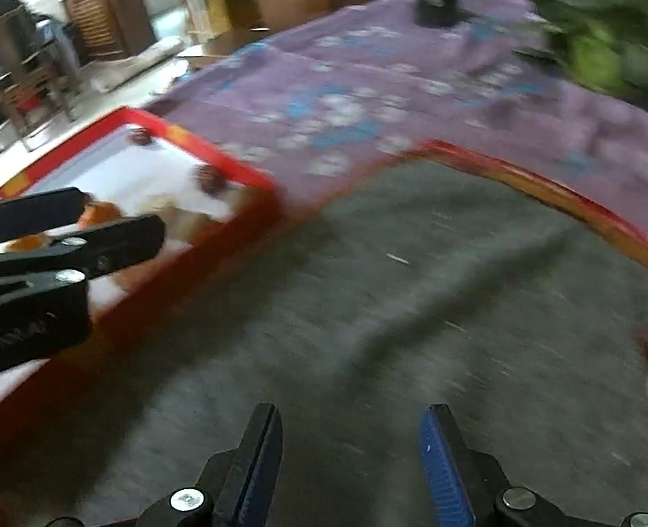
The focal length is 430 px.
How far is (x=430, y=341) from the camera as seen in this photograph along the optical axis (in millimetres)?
181

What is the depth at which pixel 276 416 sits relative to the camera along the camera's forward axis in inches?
4.17

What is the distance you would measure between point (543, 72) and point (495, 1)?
27.0 centimetres

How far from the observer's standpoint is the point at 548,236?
20.2 centimetres

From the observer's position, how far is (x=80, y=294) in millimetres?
99

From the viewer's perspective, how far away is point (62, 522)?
62 mm

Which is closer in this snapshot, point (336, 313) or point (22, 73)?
point (336, 313)

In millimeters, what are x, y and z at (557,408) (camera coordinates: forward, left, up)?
(150, -95, -57)

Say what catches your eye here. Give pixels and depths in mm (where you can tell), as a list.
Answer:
- grey mat (411, 301): 194 mm
- chair (5, 43)

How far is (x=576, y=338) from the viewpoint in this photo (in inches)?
6.61

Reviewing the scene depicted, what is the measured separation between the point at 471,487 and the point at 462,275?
0.440 feet

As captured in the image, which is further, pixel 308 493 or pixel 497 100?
pixel 497 100

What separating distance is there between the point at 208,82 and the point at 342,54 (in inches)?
5.67

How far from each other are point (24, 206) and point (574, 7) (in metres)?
0.401

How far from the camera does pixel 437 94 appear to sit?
333 mm

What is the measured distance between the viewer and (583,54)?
0.297m

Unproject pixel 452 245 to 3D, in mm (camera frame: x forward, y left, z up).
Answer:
(214, -65, 10)

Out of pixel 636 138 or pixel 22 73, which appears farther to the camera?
pixel 22 73
